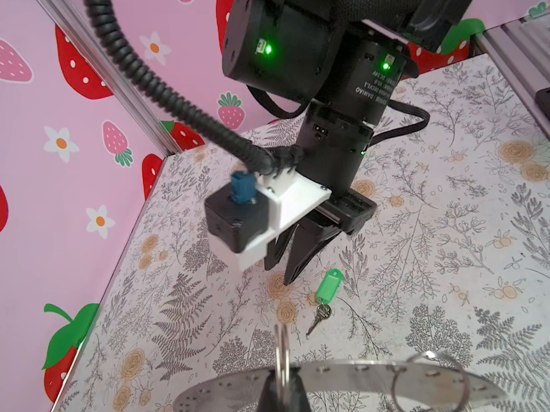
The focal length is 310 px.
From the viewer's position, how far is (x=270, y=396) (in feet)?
0.26

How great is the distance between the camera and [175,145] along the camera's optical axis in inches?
32.86

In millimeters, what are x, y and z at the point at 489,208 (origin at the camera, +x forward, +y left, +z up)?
(367, -263, -3)

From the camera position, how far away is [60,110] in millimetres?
591

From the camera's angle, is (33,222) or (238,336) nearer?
(238,336)

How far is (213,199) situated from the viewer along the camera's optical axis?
195mm

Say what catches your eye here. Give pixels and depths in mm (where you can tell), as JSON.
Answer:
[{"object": "bright-green tag", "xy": [328, 279], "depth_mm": 392}, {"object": "keyring", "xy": [337, 382]}, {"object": "small metal key", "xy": [319, 318], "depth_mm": 368}]

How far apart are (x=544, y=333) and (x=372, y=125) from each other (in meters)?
0.25

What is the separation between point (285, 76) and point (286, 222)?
8.8 centimetres

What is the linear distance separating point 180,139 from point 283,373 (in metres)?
0.81

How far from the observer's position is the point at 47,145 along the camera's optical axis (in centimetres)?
55.5

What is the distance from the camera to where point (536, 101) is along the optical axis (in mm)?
428

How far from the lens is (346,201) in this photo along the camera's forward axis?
0.823 feet

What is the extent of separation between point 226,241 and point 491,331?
0.919ft

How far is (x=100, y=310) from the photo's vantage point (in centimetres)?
54.4

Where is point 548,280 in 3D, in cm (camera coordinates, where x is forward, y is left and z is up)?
(29.6, -27.6, -7.0)

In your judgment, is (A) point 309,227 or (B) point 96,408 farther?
(B) point 96,408

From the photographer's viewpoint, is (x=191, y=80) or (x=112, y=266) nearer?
(x=112, y=266)
